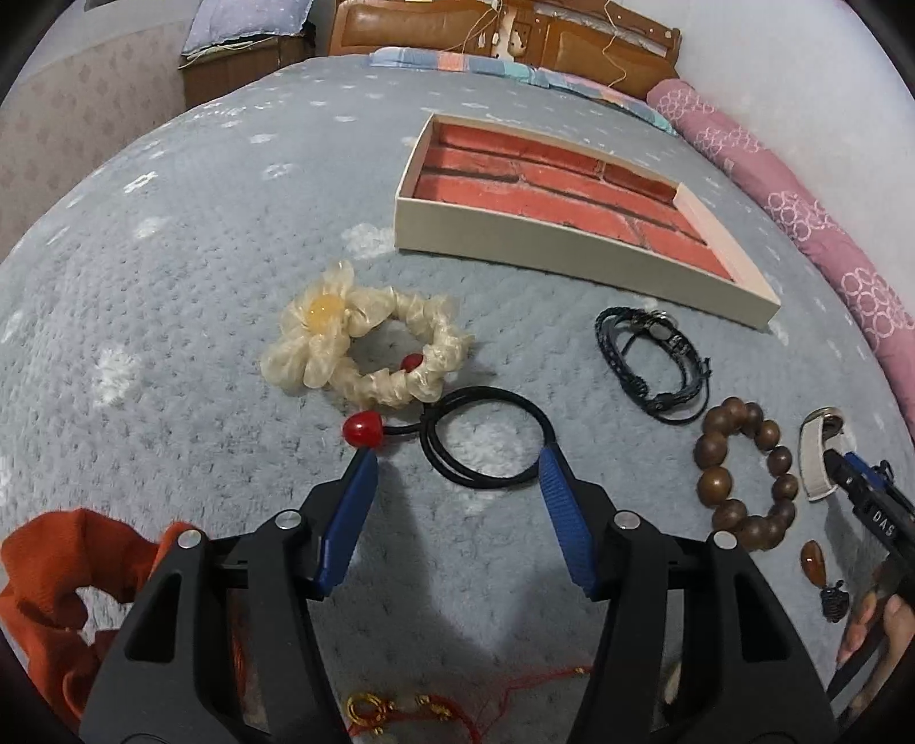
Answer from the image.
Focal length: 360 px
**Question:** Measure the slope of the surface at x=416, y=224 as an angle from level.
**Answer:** About 88 degrees.

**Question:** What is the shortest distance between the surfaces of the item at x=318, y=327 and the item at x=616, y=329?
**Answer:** About 0.08 meters.

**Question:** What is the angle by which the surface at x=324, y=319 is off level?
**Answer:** About 24 degrees.

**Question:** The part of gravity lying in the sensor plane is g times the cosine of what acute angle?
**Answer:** About 53 degrees.

